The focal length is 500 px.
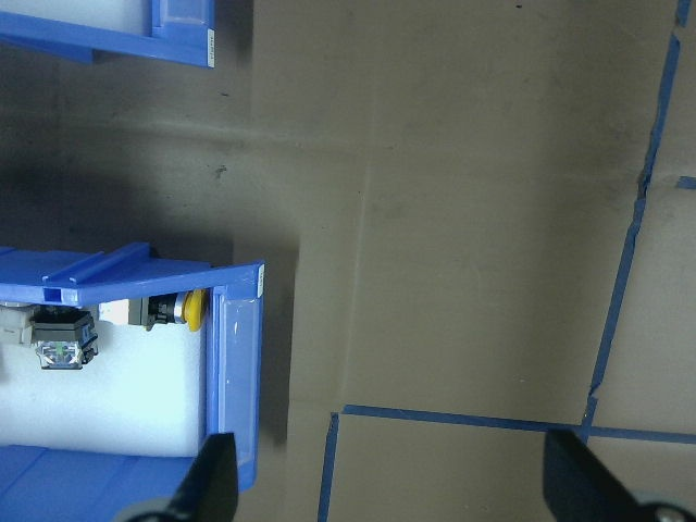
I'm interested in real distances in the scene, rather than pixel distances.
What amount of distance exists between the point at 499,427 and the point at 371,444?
4.81 inches

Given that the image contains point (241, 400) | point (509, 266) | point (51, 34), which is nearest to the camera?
point (51, 34)

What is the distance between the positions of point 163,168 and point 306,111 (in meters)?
0.127

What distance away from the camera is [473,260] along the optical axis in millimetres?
437

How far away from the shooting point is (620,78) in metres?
0.402

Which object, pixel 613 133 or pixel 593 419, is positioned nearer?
pixel 613 133

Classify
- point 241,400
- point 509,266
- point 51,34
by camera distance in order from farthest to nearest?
point 509,266, point 241,400, point 51,34

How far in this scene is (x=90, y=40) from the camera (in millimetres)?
300

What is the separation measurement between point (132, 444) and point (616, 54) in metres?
0.526

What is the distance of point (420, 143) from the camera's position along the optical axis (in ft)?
1.357

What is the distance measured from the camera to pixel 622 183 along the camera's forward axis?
42.1cm

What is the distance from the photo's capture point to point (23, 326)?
1.161 feet

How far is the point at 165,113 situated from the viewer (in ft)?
1.336

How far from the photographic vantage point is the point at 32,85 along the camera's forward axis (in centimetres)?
40.2

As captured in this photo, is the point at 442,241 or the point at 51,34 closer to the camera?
the point at 51,34

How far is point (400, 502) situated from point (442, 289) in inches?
8.70

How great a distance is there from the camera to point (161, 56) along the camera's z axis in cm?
32.8

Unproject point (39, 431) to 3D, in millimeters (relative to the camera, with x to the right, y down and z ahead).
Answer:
(-280, 153, 449)

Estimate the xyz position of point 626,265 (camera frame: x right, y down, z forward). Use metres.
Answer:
(0.239, 0.005, 0.438)

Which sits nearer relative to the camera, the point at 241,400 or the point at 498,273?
the point at 241,400

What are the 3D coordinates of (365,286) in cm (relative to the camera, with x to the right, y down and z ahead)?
(1.2, 2.3, 44.2)

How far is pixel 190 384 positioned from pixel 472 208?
0.287 meters

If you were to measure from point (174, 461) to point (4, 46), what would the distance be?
373mm
